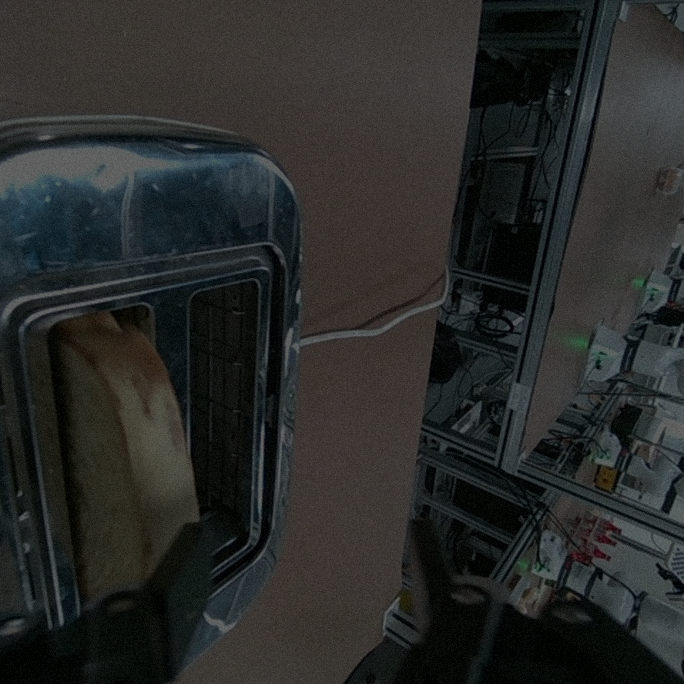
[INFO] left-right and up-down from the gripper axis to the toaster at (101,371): left 6.0 cm and up 5.2 cm
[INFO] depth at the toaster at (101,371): 16.0 cm
